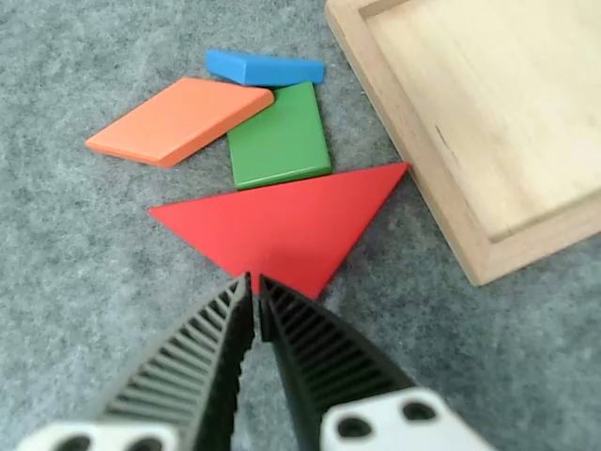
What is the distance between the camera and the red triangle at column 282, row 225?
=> The camera is 5.9 in from the red triangle at column 282, row 225.
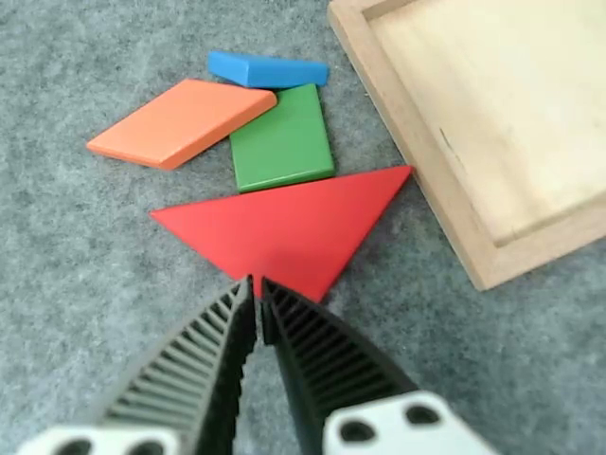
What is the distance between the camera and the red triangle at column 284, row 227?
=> The camera is 5.9 in from the red triangle at column 284, row 227.
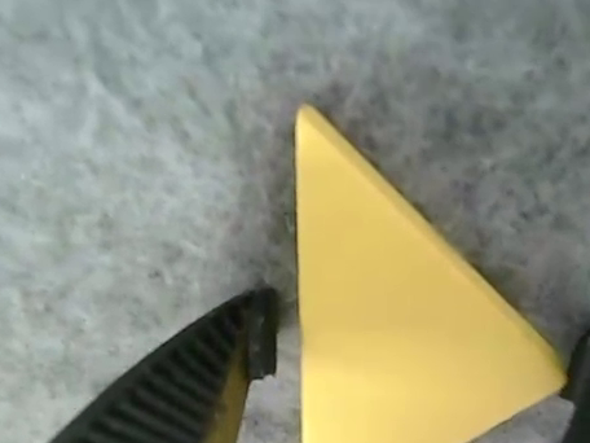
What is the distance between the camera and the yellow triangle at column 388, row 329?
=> The camera is 4.4 in from the yellow triangle at column 388, row 329.
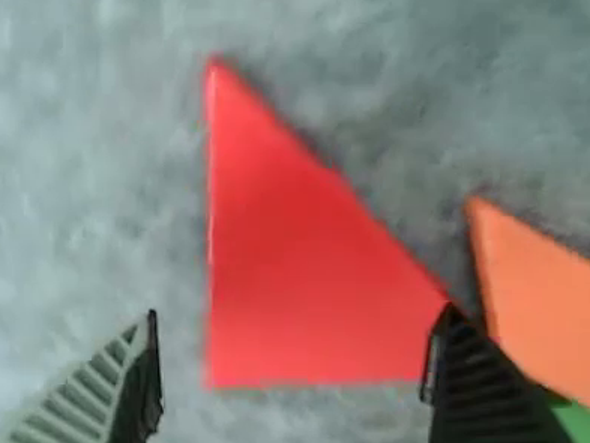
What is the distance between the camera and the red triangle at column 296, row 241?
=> The camera is 5.3 in from the red triangle at column 296, row 241.
